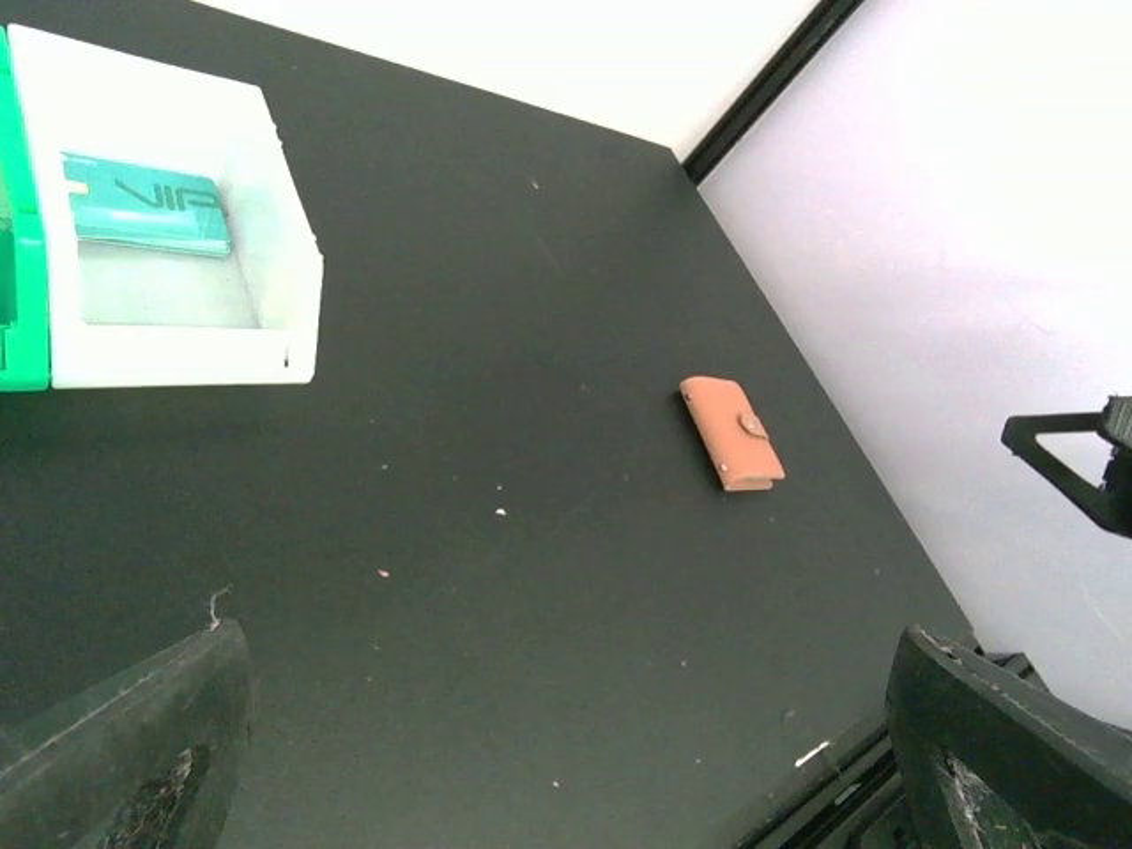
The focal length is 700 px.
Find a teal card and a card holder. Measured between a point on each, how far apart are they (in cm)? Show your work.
Teal card: at (147, 202), depth ≈ 40.6 cm
Card holder: at (733, 432), depth ≈ 60.4 cm
Gap in the image plane ≈ 41.5 cm
Depth gap = 60.4 − 40.6 = 19.8 cm
Distance = √(gap in the image plane² + depth gap²) = √(41.5² + 19.8²) = 46.0 cm
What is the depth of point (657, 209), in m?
0.80
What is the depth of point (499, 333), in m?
0.54
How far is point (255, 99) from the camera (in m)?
0.41
